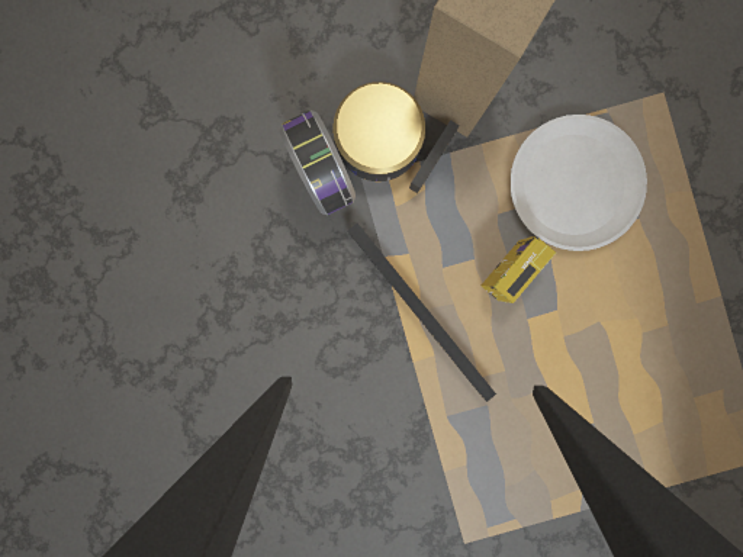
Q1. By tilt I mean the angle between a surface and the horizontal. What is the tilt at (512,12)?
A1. 0 degrees

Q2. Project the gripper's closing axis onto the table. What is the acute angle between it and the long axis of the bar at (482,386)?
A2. 50 degrees

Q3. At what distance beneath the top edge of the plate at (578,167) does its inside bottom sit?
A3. 0.7 centimeters

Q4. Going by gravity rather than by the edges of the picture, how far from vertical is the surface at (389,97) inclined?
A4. 90 degrees

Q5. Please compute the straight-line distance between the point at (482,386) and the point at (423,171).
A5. 21.3 centimeters

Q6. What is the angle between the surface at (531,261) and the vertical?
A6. 90 degrees

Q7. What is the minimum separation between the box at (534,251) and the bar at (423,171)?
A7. 10.8 centimeters

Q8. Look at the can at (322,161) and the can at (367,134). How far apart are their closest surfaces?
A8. 0.5 centimeters

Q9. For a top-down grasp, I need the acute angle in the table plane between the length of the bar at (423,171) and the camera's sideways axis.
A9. 58 degrees

